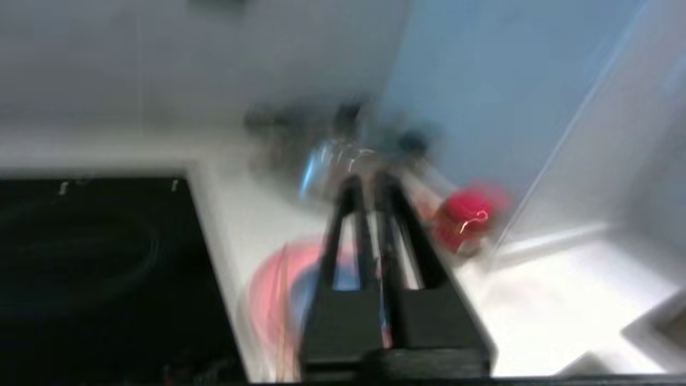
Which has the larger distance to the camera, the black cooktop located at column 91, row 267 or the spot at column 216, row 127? the spot at column 216, row 127
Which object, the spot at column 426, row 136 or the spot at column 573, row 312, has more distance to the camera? the spot at column 426, row 136
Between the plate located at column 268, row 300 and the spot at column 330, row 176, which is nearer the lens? the plate located at column 268, row 300
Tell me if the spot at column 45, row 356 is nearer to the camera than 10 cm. no
